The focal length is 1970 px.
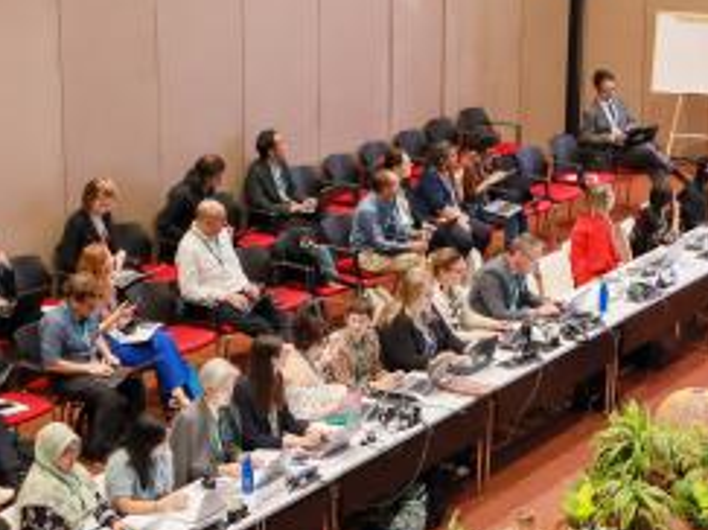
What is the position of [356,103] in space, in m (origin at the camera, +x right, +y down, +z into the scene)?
(0.03, -1.34, 16.56)

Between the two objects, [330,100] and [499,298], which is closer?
[499,298]

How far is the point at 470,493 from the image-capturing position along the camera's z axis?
11.5m

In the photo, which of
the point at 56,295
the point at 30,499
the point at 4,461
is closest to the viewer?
the point at 30,499

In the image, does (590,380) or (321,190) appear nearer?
(590,380)

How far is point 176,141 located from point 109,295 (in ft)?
8.69

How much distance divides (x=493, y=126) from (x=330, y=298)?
4.56m

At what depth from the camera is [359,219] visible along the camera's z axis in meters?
14.4

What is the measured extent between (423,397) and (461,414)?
237mm

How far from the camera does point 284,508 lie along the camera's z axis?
9.57 m

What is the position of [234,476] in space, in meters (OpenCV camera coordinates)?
(-0.59, 1.04, 9.75)

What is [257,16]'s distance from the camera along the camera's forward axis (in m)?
15.3

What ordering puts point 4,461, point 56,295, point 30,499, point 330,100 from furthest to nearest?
point 330,100
point 56,295
point 4,461
point 30,499

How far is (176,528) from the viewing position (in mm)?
9230

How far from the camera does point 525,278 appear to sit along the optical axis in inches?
505

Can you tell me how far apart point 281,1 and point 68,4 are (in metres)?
2.40

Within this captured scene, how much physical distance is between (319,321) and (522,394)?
1366 millimetres

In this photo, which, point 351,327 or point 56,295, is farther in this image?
point 56,295

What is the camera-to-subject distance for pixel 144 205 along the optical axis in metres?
14.3

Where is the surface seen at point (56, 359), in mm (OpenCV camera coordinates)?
(-1737, 560, 11696)

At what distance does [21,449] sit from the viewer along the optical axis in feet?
37.0

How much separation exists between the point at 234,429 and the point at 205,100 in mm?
4959

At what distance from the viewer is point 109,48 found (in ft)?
45.5
